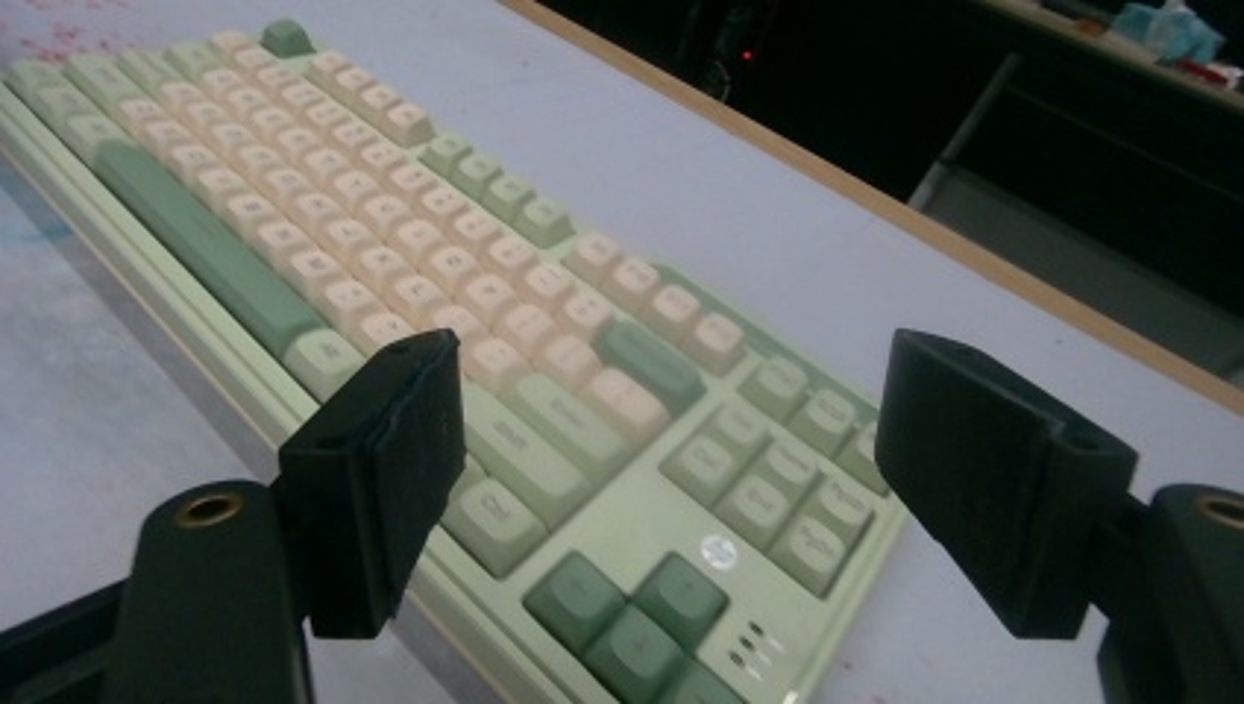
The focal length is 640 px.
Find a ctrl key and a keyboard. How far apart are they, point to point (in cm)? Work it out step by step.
Ctrl key: at (491, 520), depth ≈ 16.1 cm
Keyboard: at (661, 541), depth ≈ 17.5 cm
Difference across the image ≈ 4.5 cm
Depth difference = 17.5 - 16.1 = 1.4 cm
Total distance = √(difference across the image² + depth difference²) = √(4.5² + 1.4²) = 4.7 cm
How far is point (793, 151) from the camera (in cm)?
52.0
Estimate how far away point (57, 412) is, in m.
0.180
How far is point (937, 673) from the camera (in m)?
0.195
